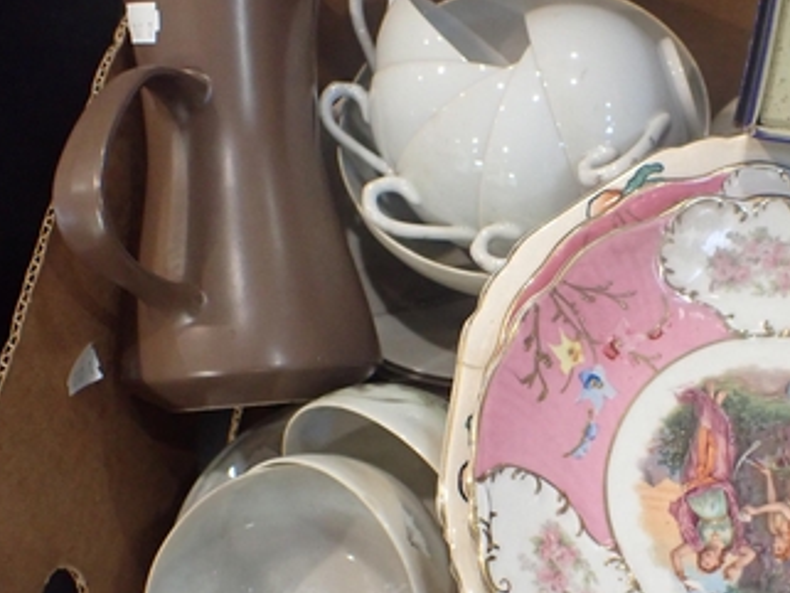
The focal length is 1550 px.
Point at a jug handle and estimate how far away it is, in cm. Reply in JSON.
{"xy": [92, 188], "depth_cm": 56.0}
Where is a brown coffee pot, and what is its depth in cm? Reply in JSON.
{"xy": [222, 195], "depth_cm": 61.8}
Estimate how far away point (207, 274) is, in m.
0.612
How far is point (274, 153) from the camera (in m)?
0.628
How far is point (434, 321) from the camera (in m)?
0.705
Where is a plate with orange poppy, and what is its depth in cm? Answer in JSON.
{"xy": [737, 377], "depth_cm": 58.7}
